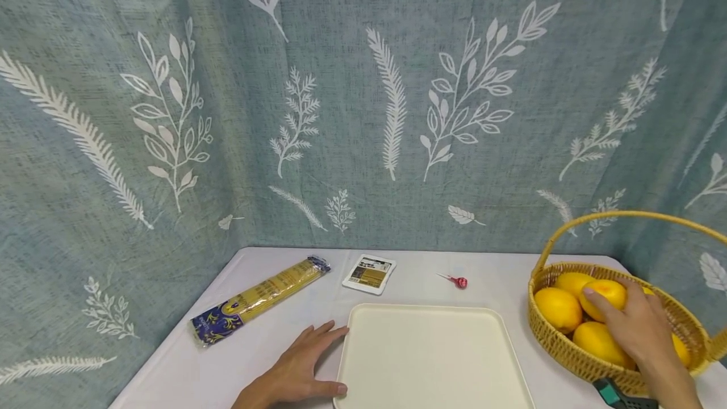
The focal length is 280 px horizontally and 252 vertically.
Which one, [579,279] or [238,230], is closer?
[579,279]

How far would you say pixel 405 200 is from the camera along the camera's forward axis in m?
0.663

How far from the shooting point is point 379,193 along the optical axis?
0.652 m

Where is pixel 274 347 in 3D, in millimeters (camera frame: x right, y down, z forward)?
(-189, 297, 521)

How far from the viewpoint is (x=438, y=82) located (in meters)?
0.514

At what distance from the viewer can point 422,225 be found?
0.705 metres

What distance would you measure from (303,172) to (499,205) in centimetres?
46.5

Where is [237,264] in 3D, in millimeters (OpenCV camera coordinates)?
(-357, 174, 723)

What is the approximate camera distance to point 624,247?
0.698 m

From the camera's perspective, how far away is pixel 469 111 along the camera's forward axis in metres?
0.548

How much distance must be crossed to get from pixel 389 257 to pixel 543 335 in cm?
36.2

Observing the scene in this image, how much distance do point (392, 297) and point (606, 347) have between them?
1.198ft

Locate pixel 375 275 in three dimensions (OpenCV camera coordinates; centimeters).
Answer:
(-0.2, 18.9, 66.5)

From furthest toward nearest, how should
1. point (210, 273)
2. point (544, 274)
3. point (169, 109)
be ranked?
1. point (210, 273)
2. point (544, 274)
3. point (169, 109)

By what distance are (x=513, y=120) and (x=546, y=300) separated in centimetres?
38.2

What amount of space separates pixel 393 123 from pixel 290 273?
1.432 ft

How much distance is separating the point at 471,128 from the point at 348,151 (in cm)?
25.9

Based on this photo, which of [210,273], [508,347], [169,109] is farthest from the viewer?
[210,273]

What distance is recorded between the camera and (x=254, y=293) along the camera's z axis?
0.604m

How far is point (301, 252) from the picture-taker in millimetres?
765

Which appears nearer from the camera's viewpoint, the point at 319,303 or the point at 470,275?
the point at 319,303

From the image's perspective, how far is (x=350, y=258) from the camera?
2.401 feet

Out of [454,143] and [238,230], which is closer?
[454,143]
